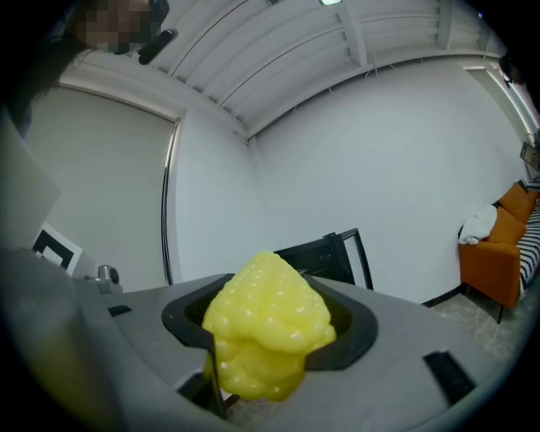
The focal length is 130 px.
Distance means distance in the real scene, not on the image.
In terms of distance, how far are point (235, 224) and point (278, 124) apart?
1.511 m

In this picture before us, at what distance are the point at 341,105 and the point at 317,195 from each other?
1150 mm

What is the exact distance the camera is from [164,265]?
69.8cm

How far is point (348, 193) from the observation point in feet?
3.560

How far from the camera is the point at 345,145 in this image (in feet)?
3.630

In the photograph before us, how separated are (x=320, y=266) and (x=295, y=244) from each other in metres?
0.671

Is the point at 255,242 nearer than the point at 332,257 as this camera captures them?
No

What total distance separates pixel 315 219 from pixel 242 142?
59.99 inches

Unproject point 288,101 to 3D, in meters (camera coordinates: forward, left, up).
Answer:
(1.336, -0.231, 1.459)

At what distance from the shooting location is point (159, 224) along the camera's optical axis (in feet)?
2.522

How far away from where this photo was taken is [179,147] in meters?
0.843

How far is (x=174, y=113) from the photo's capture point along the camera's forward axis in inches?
39.59

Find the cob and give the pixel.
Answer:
(264,332)

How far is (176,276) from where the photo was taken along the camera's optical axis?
63.1cm

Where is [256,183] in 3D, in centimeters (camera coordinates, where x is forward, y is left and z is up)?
(162.7, 19.7, 39.5)

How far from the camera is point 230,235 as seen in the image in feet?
3.286

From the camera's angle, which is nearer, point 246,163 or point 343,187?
point 343,187

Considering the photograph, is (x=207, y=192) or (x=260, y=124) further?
(x=260, y=124)
